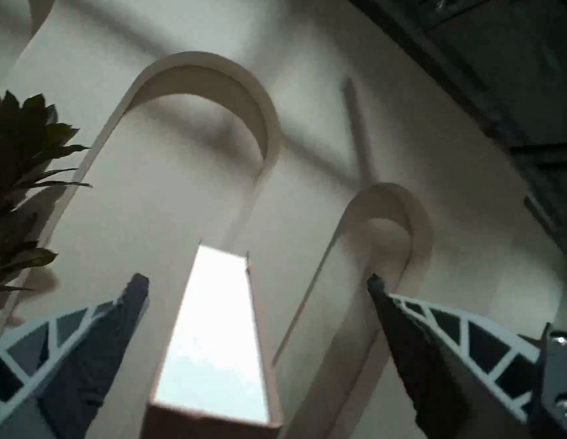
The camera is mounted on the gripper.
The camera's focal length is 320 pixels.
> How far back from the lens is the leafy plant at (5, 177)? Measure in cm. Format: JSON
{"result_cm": 99}
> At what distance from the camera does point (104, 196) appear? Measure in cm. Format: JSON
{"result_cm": 150}
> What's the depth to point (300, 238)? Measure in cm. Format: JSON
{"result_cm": 175}
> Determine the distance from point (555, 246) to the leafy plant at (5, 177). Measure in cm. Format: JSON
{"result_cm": 472}
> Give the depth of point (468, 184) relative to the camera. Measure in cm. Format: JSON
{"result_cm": 230}
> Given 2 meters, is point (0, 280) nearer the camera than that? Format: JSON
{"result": true}
